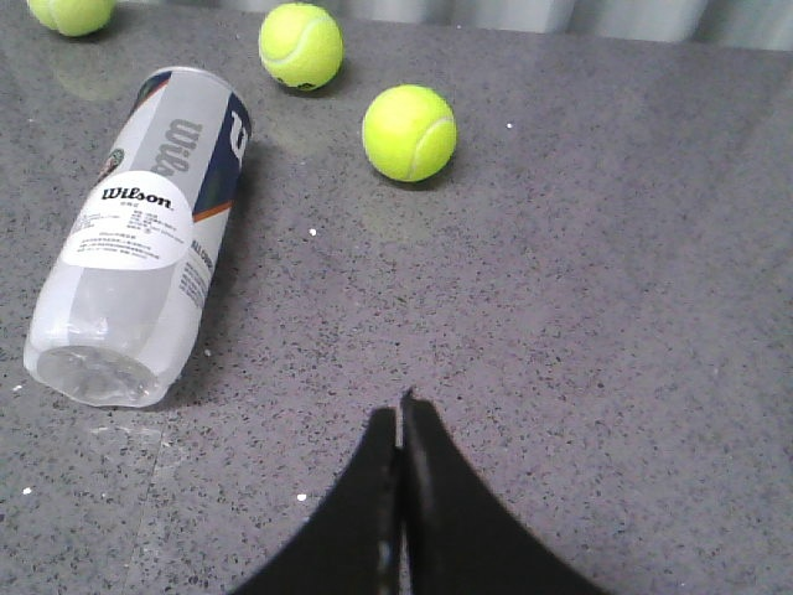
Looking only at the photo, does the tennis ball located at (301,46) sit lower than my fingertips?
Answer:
no
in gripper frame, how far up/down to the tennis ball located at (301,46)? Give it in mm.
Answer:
76 up
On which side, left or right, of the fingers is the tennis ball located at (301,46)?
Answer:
left
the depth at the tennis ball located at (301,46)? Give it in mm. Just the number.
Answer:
473
